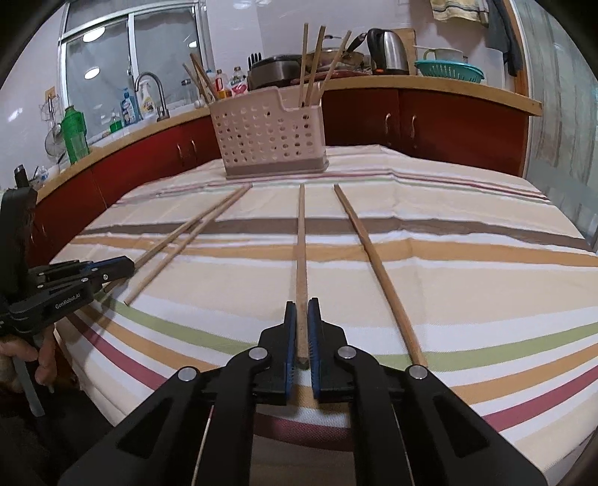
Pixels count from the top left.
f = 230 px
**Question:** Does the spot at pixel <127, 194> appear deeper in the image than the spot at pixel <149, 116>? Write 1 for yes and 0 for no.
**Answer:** 0

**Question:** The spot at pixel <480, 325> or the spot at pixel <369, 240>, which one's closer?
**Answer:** the spot at pixel <480, 325>

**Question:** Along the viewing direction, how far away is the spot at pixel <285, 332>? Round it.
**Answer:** 0.09 meters

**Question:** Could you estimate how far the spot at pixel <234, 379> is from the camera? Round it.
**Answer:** 0.06 meters

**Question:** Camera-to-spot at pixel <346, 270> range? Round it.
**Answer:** 0.16 meters

